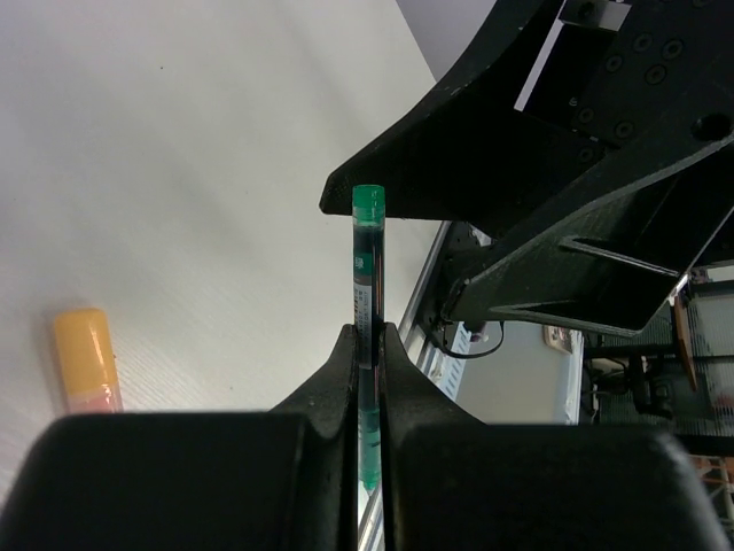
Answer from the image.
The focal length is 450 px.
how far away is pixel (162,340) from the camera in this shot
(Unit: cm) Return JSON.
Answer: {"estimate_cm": 27.5}
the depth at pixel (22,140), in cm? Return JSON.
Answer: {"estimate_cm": 23.4}
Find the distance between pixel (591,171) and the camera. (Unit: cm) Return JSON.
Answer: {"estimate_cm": 11.6}
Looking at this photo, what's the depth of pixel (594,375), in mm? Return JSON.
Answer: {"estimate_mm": 4286}
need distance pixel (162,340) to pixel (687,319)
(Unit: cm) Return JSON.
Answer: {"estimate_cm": 435.0}
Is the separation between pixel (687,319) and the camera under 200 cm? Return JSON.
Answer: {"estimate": false}
